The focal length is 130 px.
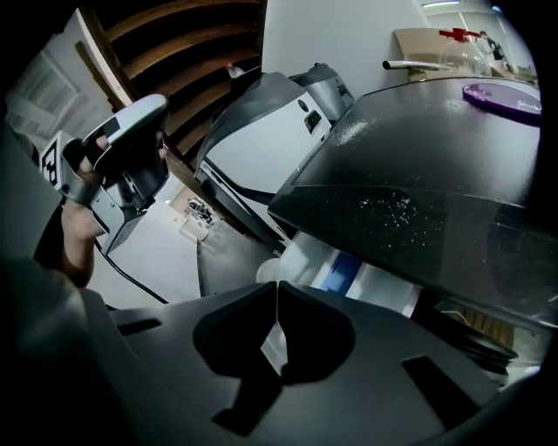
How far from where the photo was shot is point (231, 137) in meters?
0.332

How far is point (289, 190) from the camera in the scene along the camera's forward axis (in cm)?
18.8

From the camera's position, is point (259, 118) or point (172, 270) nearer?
point (259, 118)

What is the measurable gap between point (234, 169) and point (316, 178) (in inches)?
13.67

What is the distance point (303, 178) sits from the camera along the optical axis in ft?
0.608

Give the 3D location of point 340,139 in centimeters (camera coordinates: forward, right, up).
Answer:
(19.0, 10.3, 13.3)

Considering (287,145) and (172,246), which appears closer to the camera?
(287,145)

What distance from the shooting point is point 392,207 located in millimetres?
78

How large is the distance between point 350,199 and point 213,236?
3353mm

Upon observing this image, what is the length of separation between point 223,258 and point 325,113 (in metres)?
2.248

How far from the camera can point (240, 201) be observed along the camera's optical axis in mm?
583

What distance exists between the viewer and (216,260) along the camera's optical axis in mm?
2142

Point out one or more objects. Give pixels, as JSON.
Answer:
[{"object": "scoop", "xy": [268, 270]}]

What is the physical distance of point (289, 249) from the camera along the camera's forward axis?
0.185m

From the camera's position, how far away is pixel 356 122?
0.195 m

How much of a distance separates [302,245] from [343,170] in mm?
113

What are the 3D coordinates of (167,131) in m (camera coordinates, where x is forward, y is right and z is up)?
(0.757, -0.899, 0.713)

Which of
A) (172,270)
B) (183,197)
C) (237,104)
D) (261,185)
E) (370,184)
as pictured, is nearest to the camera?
(370,184)
